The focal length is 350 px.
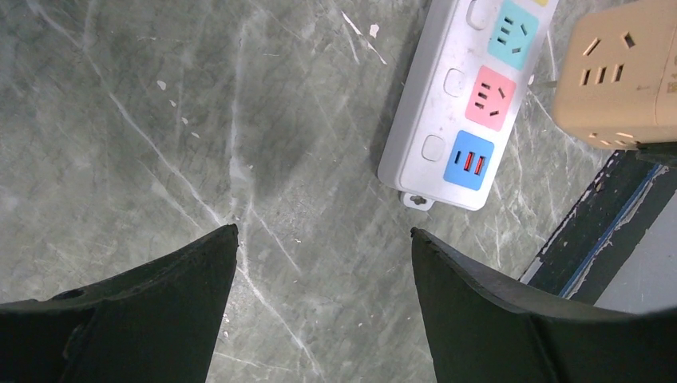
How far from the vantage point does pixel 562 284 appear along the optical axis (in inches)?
13.66

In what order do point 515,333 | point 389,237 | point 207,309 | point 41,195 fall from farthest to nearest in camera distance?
point 389,237 → point 41,195 → point 207,309 → point 515,333

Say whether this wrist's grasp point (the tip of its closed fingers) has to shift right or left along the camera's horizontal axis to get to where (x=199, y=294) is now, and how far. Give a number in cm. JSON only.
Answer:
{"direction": "left", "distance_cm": 3.8}

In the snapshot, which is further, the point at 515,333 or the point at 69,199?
the point at 69,199

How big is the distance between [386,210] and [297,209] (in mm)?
67

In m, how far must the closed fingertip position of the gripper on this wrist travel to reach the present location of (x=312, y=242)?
0.086

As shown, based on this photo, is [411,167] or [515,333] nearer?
[515,333]

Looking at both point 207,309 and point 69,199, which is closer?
point 207,309

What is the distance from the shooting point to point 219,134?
7.70 inches

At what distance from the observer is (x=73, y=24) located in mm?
161

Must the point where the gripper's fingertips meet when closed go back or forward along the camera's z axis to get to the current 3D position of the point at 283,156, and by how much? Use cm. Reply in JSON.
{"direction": "forward", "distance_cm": 6.3}

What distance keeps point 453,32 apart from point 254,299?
208 millimetres

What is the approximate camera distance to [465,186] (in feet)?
0.760

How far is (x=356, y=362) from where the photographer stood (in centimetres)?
27.3

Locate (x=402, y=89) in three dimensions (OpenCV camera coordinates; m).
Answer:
(0.044, -0.070, 0.231)

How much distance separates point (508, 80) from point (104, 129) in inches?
9.47

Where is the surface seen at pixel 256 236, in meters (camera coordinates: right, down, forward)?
(-0.051, 0.027, 0.218)

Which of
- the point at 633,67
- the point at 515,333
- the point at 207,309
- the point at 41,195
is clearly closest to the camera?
the point at 515,333

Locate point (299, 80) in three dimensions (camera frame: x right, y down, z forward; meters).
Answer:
(-0.023, -0.067, 0.205)

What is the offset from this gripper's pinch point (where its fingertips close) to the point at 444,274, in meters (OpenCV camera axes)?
(0.038, 0.007, -0.045)

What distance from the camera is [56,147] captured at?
16.9 centimetres

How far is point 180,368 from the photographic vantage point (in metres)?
0.096

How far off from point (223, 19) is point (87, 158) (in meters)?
0.101

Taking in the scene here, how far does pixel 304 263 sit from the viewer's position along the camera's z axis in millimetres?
235

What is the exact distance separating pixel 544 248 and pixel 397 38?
0.242 meters

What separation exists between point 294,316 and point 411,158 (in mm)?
135

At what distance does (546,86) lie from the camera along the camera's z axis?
250 millimetres
